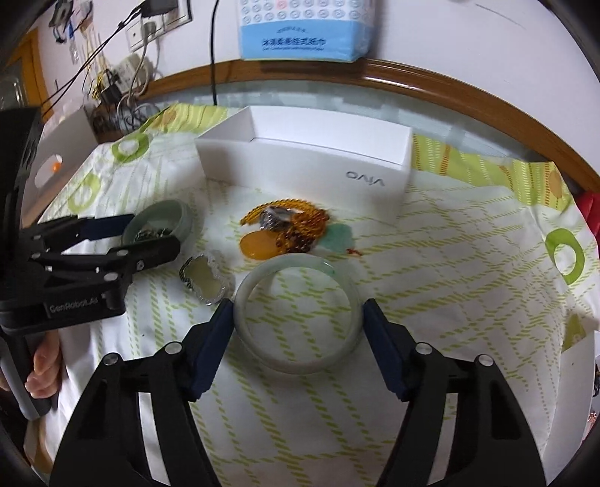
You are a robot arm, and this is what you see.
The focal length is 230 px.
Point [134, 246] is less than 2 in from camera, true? No.
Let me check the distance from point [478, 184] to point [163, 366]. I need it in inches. 11.6
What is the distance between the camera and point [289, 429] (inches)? 3.3
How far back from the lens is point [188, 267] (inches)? 5.7
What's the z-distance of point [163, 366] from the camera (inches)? 2.4
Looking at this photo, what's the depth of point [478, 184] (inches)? 7.4
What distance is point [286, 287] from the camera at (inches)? 5.4
